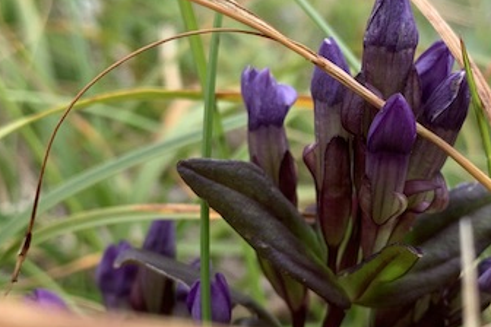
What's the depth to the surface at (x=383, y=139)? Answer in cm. 19.4 centimetres
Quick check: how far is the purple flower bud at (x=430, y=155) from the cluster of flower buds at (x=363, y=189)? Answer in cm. 1.2 centimetres
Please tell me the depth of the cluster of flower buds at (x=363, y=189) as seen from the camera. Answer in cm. 20.1 centimetres
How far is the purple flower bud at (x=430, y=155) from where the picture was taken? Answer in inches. 8.1 inches
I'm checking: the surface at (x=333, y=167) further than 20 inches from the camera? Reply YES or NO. NO
